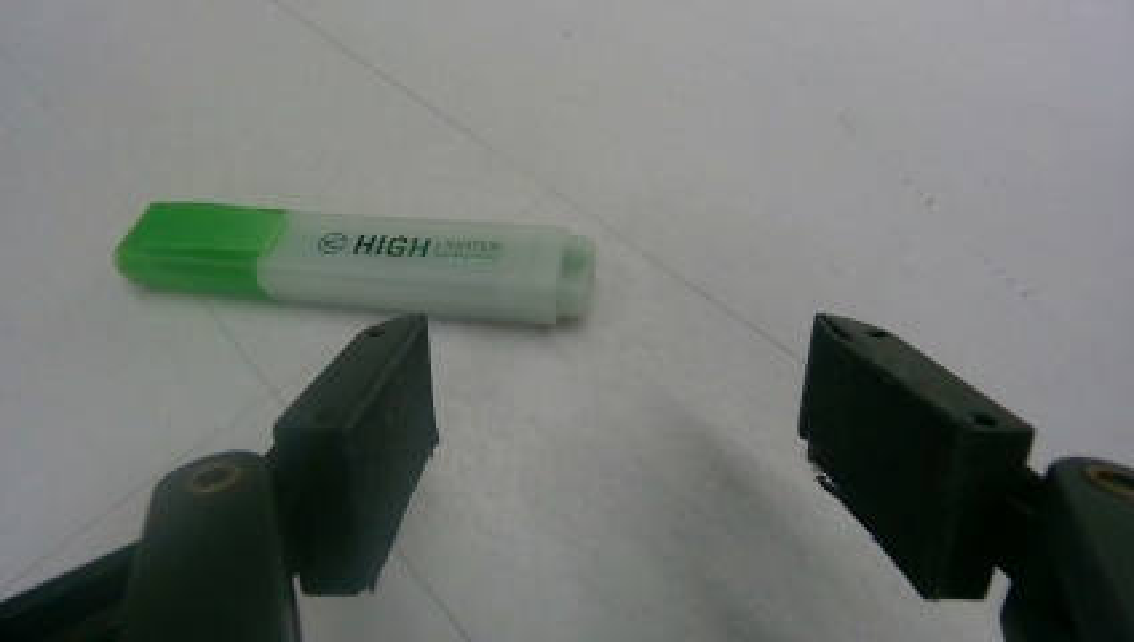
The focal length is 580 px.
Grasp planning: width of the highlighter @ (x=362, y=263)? 2.3 cm
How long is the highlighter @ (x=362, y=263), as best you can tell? 12.3 cm
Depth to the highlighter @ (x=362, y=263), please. 14.3 cm
